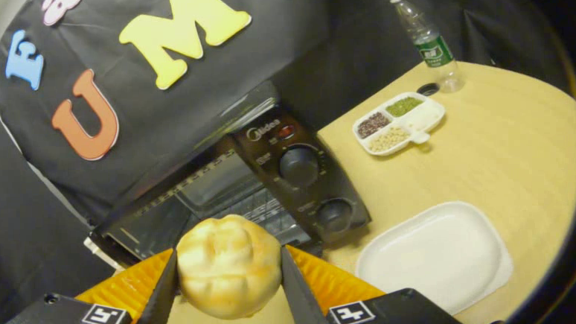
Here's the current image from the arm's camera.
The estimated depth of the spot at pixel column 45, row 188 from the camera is 0.572 metres.
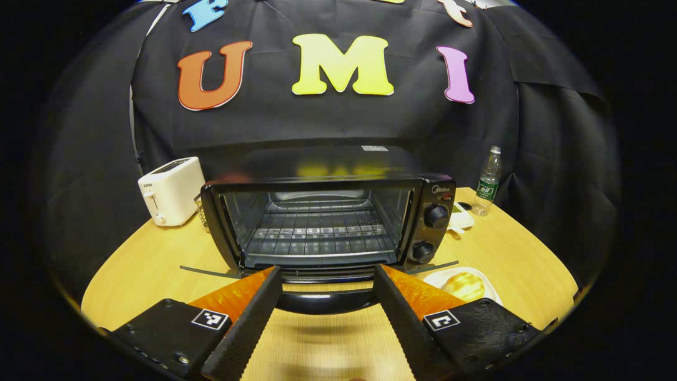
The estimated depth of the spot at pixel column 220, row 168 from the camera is 0.578 metres.
